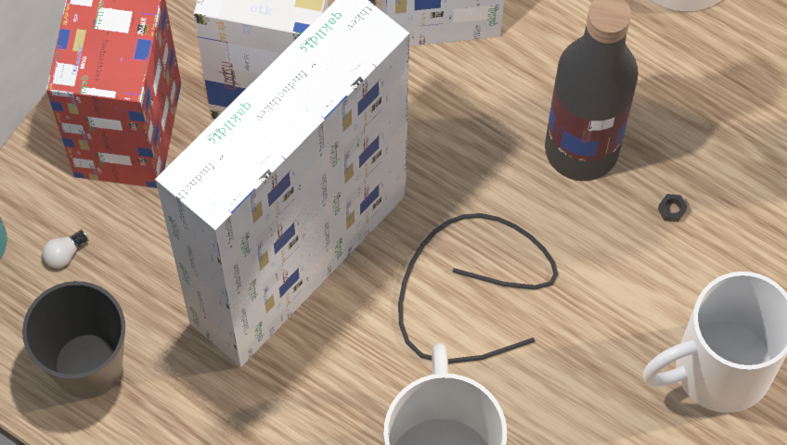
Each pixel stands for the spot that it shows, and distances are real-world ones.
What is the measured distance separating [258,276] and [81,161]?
22.4 centimetres

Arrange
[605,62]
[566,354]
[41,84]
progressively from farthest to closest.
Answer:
[41,84] → [566,354] → [605,62]

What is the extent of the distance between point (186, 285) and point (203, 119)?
20.4cm

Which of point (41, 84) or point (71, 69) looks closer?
point (71, 69)

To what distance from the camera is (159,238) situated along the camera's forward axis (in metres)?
1.753

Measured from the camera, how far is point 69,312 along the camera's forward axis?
66.23 inches

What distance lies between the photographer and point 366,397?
5.593 feet

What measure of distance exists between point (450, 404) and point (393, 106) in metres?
0.234

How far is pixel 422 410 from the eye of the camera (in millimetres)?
1665

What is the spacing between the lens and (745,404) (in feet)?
5.542

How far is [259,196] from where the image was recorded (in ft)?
4.840

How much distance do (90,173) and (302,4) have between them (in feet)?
0.817

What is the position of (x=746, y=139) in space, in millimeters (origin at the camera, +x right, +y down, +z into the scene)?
(282, -66, 1787)

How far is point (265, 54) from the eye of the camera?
1.660 metres

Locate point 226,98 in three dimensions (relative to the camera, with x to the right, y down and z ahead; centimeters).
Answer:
(-13.0, -9.7, 174.9)

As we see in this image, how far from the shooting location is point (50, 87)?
1622mm

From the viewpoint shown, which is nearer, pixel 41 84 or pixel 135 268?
pixel 135 268
